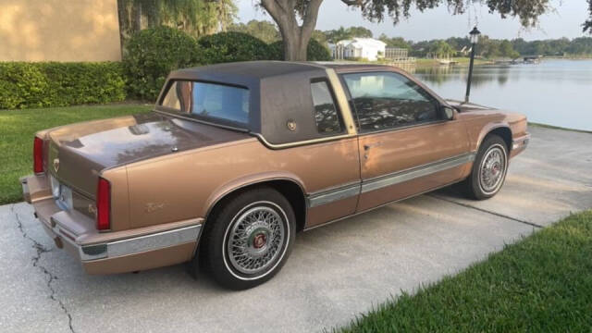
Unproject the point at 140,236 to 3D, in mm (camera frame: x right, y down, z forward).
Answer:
(-936, 420, 2717)

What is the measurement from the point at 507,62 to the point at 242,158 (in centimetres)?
5845

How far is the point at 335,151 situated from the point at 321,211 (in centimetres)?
49

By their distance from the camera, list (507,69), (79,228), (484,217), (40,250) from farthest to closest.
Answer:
(507,69)
(484,217)
(40,250)
(79,228)

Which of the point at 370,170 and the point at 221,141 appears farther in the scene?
the point at 370,170

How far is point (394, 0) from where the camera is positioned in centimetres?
1550

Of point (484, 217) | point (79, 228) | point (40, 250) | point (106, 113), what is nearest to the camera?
point (79, 228)

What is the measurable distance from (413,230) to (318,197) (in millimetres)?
1330

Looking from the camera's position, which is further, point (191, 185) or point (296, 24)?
point (296, 24)

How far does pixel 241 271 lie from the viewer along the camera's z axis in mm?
3209

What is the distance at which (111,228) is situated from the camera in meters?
2.66

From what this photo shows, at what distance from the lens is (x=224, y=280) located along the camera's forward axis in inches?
124

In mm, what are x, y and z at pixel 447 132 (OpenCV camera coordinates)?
(1508, -337, 4508)

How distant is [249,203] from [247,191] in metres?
0.09

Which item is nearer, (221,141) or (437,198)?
(221,141)

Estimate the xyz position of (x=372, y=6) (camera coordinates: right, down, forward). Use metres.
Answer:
(2.68, -5.65, 15.91)

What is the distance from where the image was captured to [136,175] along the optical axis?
105 inches

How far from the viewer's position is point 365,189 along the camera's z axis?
12.6ft

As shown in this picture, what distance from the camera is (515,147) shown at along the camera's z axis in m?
5.46

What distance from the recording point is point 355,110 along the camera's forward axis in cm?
379

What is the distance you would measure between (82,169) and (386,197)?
2512 mm

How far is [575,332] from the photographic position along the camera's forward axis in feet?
8.57

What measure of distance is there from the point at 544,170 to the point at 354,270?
14.9 feet
